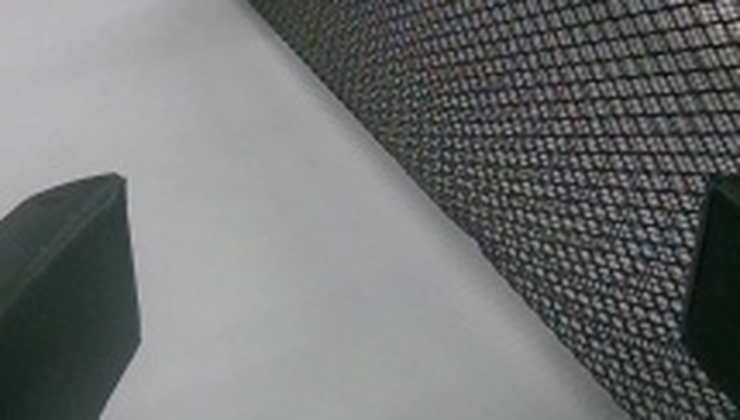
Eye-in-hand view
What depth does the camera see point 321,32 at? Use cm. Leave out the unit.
31.1
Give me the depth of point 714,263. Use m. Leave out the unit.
0.099
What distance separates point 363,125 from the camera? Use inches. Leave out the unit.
10.6
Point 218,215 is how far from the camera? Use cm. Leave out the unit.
22.9
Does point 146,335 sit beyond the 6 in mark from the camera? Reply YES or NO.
YES
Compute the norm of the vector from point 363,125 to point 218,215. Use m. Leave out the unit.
0.067
